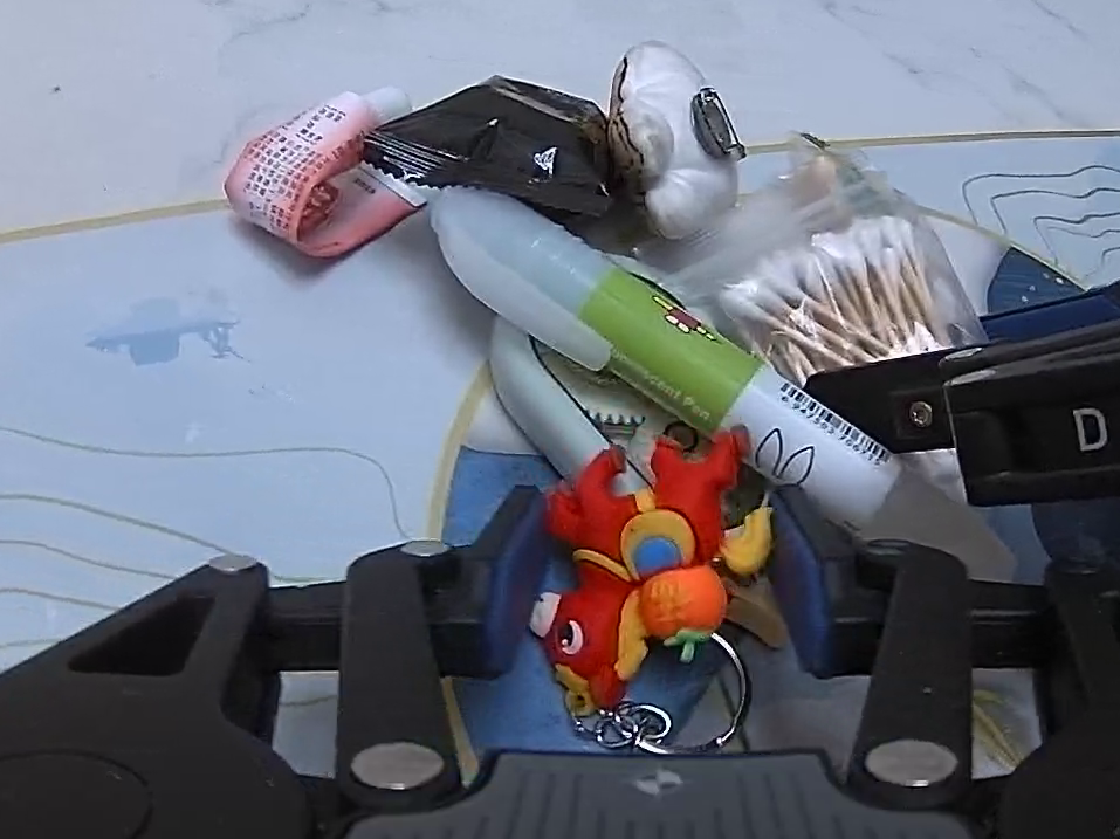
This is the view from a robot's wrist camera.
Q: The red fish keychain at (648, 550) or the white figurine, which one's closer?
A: red fish keychain
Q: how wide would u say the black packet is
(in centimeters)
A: 4.9
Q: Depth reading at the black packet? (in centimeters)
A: 19.2
